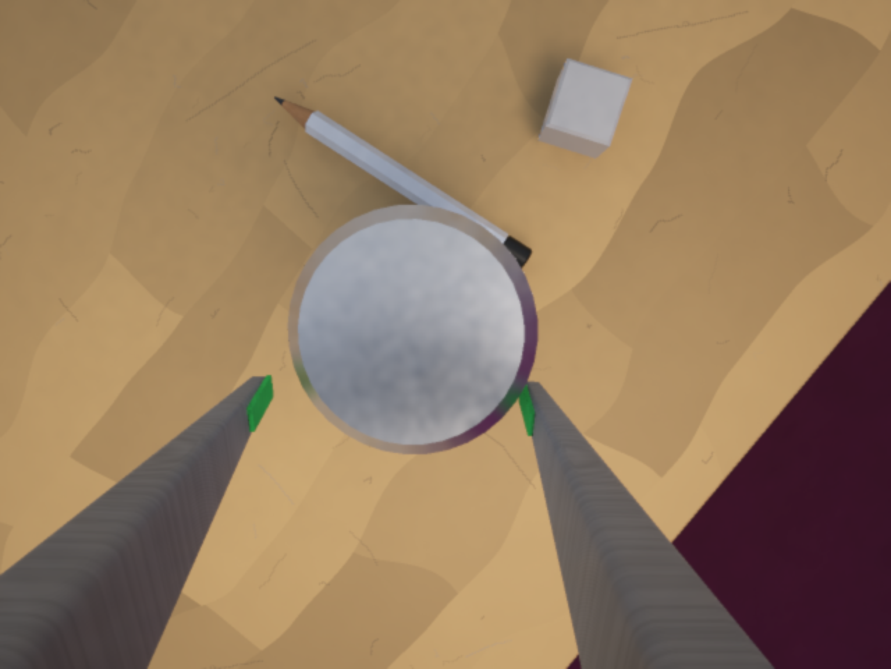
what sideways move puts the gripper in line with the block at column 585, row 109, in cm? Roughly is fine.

right: 7

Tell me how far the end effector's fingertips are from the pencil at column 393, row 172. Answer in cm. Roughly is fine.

12

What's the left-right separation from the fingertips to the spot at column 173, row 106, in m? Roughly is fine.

left: 0.11

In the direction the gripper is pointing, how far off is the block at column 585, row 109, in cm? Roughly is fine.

10

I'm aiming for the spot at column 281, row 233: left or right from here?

left

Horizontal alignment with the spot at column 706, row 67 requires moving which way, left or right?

right

